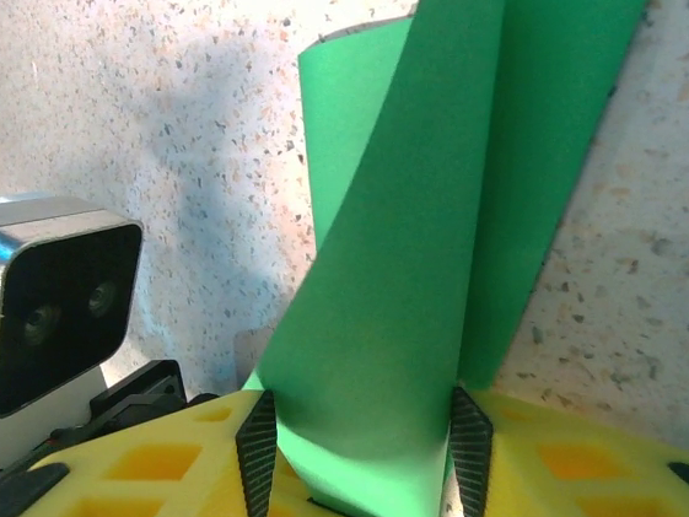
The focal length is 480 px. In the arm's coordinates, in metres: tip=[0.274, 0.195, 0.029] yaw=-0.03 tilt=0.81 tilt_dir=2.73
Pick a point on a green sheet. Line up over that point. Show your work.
Green sheet: at (361, 366)
Spot straight below the gripper: (363, 414)
Offset right in the picture ≈ 0.004 m
Offset up in the picture ≈ 0.012 m
Picture right, in the arm's axes = (cos(yaw), sin(yaw)) = (cos(-0.03), sin(-0.03)) = (1.000, -0.030)
Picture up, in the arm's axes = (-sin(yaw), cos(yaw)) = (0.030, 1.000)
Move = offset right × picture right + offset up × picture up = 0.004 × (1.000, -0.030) + 0.012 × (0.030, 1.000) = (0.004, 0.012) m
Target = tip + move = (0.274, 0.195) + (0.004, 0.012) = (0.278, 0.207) m
Length of the move = √(0.004² + 0.012²) = 0.013 m
Already lined up (within 0.02 m)? 0.013 < 0.02, so yes
